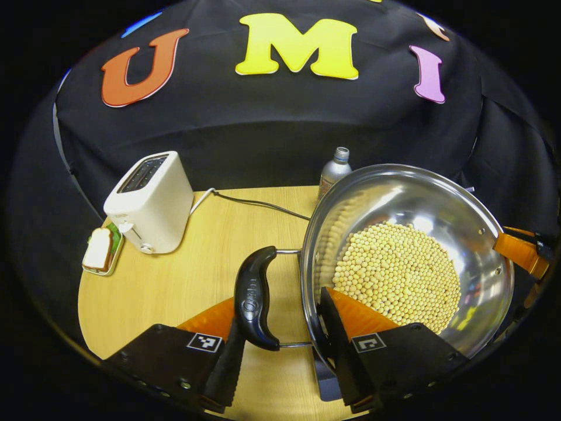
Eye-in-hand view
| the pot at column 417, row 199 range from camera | 20.7 centimetres |
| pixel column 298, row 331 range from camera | 23.8 centimetres |
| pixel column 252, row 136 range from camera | 49.6 centimetres |
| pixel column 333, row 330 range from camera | 8.5 centimetres |
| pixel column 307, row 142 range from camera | 53.7 centimetres |
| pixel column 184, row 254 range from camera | 34.8 centimetres |
